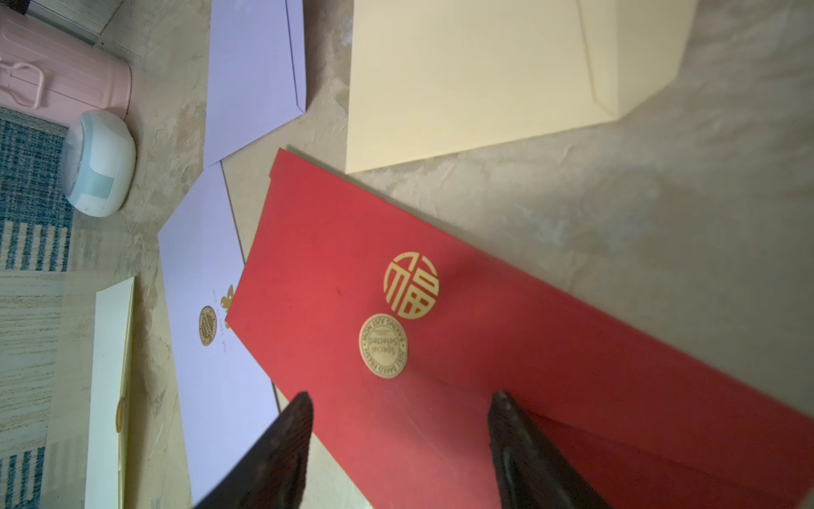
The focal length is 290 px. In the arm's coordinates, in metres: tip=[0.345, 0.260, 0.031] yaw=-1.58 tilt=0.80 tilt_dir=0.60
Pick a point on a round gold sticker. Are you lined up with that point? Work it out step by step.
Round gold sticker: at (383, 351)
Where the gripper would land if lowered straight down: (427, 399)
Gap right in the image ≈ -0.020 m
Gap up in the image ≈ 0.015 m
Image right, in the arm's axes = (cos(yaw), sin(yaw)) = (cos(-1.58), sin(-1.58)) = (-0.009, -1.000)
Image up, in the arm's axes = (-sin(yaw), cos(yaw)) = (1.000, -0.009)
Move = gap right · image right + gap up · image up = -0.020 · (-0.009, -1.000) + 0.015 · (1.000, -0.009) = (0.015, 0.020) m
Goal = tip + move = (0.345, 0.260) + (0.015, 0.020) = (0.360, 0.280) m
Distance to move = √(0.015² + 0.020²) = 0.025 m
Lined up (within 0.02 m)? 0.025 ≥ 0.02, so no
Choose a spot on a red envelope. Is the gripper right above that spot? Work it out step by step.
Red envelope: at (440, 353)
Where the gripper would land if lowered straight down: (427, 399)
Gap right in the image ≈ 0.006 m
Gap up in the image ≈ 0.017 m
Image right, in the arm's axes = (cos(yaw), sin(yaw)) = (cos(-1.58), sin(-1.58)) = (-0.009, -1.000)
Image up, in the arm's axes = (-sin(yaw), cos(yaw)) = (1.000, -0.009)
Move = gap right · image right + gap up · image up = 0.006 · (-0.009, -1.000) + 0.017 · (1.000, -0.009) = (0.017, -0.006) m
Goal = tip + move = (0.345, 0.260) + (0.017, -0.006) = (0.362, 0.254) m
Distance to move = √(0.017² + (-0.006)²) = 0.018 m
Lined up (within 0.02 m)? 0.018 < 0.02, so yes
